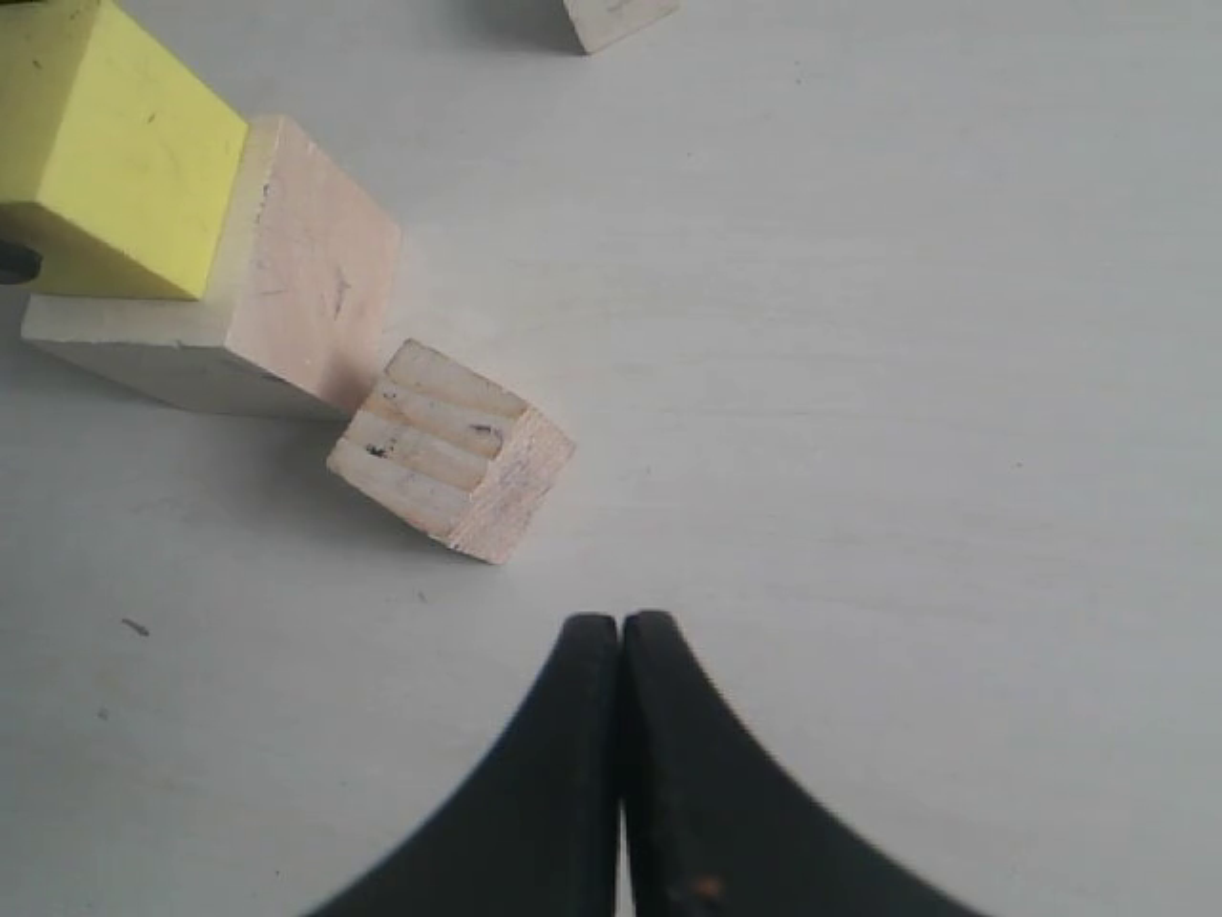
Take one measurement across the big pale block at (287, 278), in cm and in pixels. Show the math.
Physical size ≈ 11.1 cm
Opposite edges: (145, 393), (379, 206)
Apparent size = √((379 − 145)² + (393 − 206)²) = 300 px
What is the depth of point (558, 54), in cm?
37.8
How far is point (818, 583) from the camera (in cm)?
29.3
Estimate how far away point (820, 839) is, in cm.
7.0
